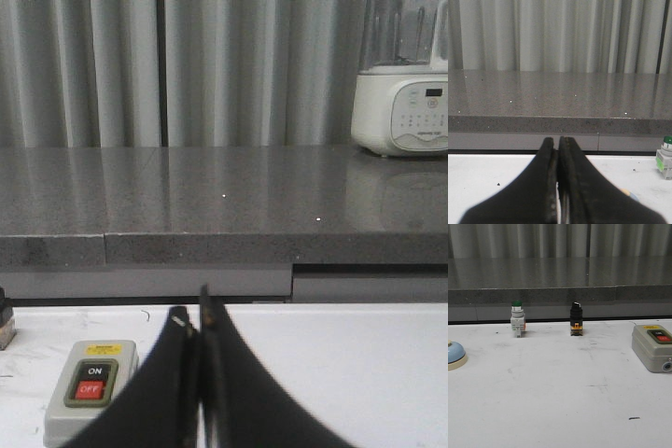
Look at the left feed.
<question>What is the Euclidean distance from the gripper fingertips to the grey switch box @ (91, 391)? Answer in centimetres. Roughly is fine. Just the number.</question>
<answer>26</answer>
